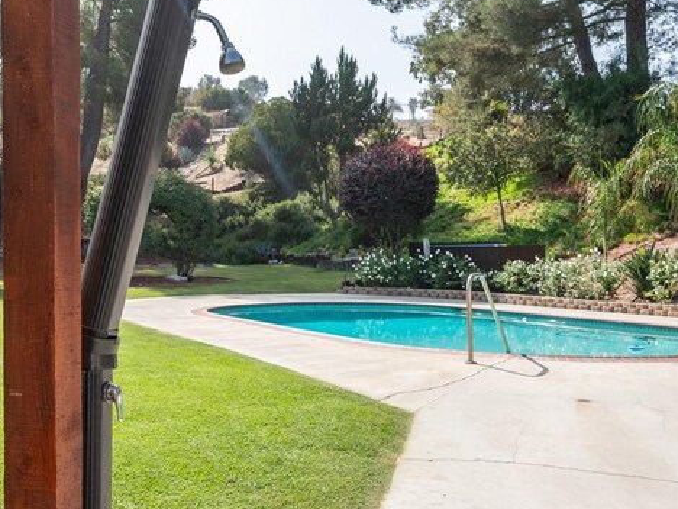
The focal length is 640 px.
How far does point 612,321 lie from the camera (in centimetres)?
941

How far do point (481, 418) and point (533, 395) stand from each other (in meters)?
0.86

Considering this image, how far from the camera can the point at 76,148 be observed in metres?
1.43

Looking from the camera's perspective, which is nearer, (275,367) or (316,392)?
(316,392)

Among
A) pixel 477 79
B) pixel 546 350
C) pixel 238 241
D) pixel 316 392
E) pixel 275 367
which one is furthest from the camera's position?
pixel 238 241

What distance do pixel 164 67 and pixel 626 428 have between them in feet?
12.5

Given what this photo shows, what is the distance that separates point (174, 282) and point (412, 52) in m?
10.8

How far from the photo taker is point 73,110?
1408 mm

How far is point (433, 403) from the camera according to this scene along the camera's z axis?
4.76m

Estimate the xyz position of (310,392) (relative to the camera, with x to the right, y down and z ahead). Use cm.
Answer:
(-22, 107, 495)

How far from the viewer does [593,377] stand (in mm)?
5715

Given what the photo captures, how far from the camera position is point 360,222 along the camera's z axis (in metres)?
16.9

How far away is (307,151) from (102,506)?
80.6ft

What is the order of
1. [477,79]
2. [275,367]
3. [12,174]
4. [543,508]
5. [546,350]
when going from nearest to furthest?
[12,174], [543,508], [275,367], [546,350], [477,79]

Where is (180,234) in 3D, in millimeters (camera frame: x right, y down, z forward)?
(-3863, -492, 15507)

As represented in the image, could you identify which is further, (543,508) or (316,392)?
(316,392)

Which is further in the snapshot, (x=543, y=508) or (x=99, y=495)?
(x=543, y=508)

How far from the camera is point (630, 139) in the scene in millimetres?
16501

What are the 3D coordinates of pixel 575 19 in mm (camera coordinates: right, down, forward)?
(6185, -6128, 16737)

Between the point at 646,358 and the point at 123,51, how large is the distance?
1764 centimetres

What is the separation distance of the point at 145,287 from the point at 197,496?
12.3 metres

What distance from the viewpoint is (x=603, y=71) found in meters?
18.5

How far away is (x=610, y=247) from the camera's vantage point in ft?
49.5
